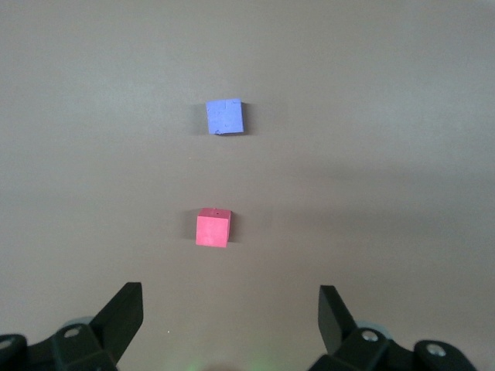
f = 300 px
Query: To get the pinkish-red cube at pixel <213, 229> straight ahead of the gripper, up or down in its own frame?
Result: Down.
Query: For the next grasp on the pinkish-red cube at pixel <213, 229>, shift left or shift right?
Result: Left.
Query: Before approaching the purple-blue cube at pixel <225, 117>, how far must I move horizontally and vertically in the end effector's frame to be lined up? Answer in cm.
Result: 3.4 centimeters to the left; 15.6 centimeters up.
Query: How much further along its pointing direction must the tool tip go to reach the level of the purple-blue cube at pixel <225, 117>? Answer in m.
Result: 0.388 meters.
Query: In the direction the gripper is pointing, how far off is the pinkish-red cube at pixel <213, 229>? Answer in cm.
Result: 41.0 centimeters.
